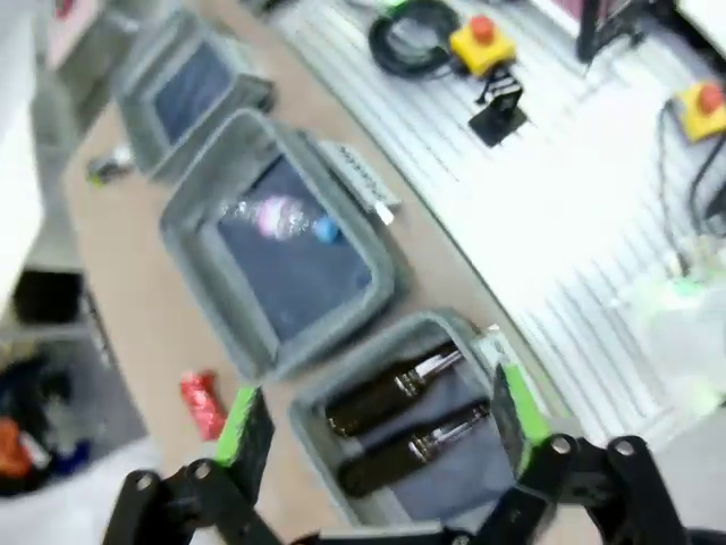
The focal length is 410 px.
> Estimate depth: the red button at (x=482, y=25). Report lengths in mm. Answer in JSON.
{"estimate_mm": 500}
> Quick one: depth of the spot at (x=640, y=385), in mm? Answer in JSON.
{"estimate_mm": 497}
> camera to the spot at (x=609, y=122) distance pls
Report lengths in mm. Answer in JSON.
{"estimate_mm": 519}
